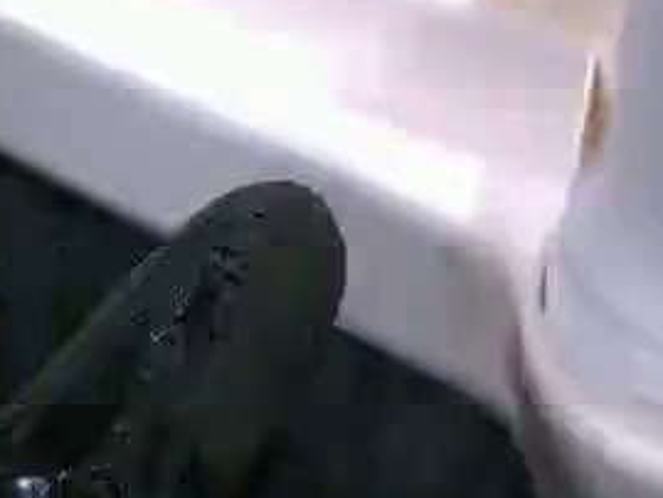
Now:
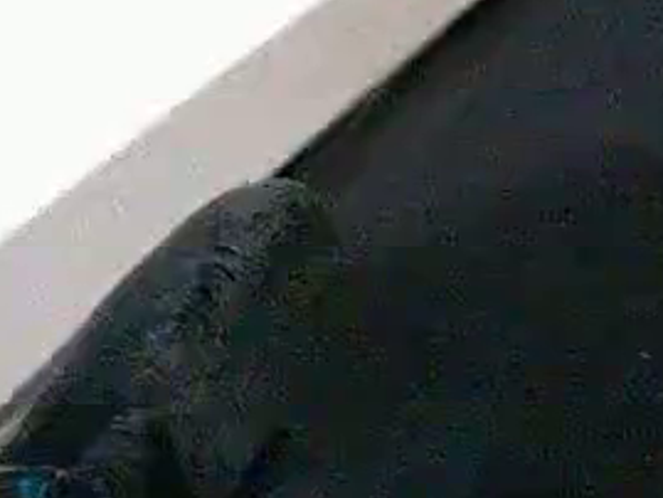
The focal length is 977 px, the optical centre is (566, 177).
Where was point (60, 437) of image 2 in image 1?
on the gripper
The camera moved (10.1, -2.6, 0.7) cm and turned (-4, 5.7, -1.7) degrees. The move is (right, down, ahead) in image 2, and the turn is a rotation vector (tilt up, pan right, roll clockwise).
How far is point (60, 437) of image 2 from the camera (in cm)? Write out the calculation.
Same point in image 1: it moves with the camera, so can't triangulate
Estimated depth ≈ 6.4 cm
